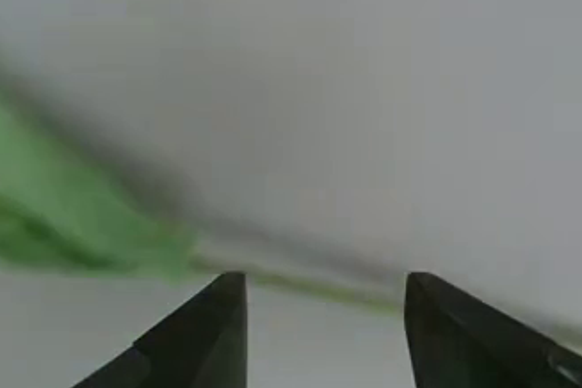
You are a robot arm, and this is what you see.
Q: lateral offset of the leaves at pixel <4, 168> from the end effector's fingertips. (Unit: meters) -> 0.069m left
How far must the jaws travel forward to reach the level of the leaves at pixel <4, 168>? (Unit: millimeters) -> Approx. 23mm
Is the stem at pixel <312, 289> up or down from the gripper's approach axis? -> Down
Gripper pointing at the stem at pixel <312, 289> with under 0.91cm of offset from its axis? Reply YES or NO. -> NO
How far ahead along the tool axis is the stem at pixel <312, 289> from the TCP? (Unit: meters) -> Approx. 0.044m
